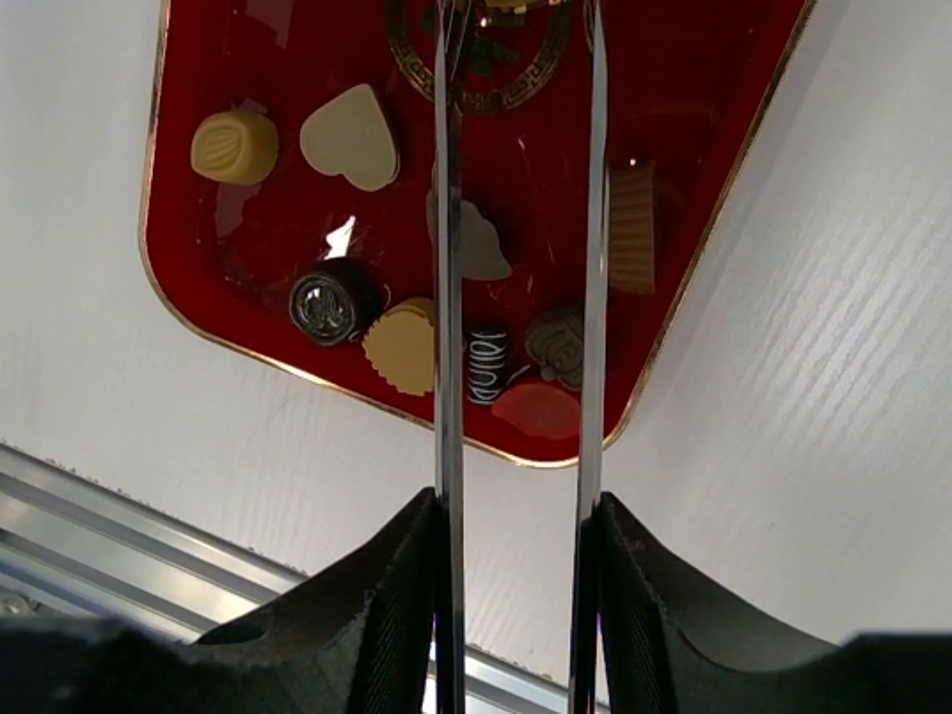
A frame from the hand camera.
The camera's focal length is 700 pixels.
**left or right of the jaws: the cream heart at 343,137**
left

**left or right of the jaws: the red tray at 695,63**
right

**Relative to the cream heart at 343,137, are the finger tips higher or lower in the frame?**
lower

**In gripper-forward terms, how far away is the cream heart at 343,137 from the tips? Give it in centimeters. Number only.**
11.2

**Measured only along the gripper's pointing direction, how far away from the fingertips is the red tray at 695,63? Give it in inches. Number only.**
4.6

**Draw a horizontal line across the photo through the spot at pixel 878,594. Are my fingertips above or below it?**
above

